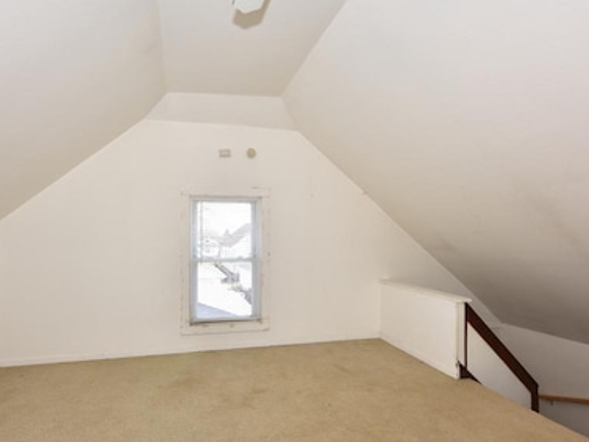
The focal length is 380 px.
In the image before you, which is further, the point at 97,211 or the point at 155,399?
the point at 97,211

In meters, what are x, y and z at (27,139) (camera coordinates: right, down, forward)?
(-1.69, -0.51, 2.22)

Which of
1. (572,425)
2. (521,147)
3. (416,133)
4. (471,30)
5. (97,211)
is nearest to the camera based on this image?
(471,30)

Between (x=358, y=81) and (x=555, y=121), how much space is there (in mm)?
1215

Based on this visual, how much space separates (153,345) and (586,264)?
3.66m

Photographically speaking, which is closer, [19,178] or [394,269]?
[19,178]

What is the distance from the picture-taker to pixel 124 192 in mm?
3483

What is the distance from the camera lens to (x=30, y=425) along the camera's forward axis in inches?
88.1

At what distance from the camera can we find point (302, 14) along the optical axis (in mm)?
2378

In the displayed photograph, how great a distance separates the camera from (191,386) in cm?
290

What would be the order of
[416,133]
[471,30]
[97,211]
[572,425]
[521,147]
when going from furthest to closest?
[572,425]
[97,211]
[416,133]
[521,147]
[471,30]

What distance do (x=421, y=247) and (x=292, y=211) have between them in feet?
5.33

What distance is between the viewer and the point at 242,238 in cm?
406

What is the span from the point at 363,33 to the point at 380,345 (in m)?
3.02

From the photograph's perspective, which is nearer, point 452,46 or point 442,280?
point 452,46

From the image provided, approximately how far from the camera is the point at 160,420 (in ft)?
7.80

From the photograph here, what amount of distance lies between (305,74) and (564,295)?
116 inches

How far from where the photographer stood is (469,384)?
124 inches

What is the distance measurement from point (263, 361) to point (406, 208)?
207 centimetres

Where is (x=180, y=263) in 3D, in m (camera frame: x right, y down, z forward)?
(-1.16, 0.42, 3.63)

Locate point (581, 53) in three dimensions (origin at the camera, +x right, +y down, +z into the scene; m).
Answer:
(1.17, -0.69, 1.70)

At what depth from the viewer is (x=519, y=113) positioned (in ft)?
7.03

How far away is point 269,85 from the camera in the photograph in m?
3.46
